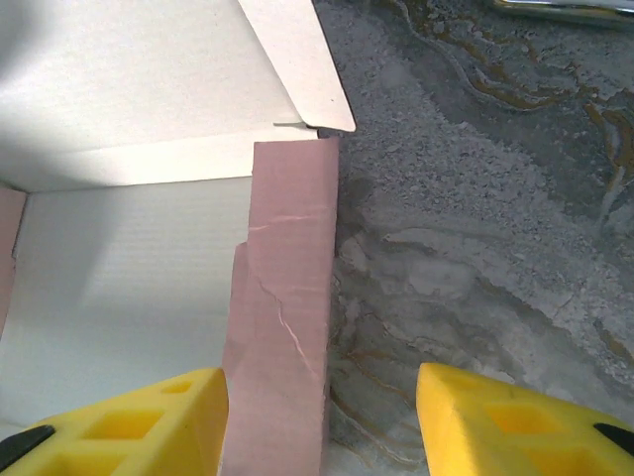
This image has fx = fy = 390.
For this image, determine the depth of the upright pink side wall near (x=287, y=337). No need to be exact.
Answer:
13 centimetres
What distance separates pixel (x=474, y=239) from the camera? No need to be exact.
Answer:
15 centimetres
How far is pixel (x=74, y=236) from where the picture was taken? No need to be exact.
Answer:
22 centimetres
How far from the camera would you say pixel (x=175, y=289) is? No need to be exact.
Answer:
19 centimetres
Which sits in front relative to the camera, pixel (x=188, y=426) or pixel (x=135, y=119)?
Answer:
pixel (x=188, y=426)
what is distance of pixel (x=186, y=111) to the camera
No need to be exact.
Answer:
14 centimetres
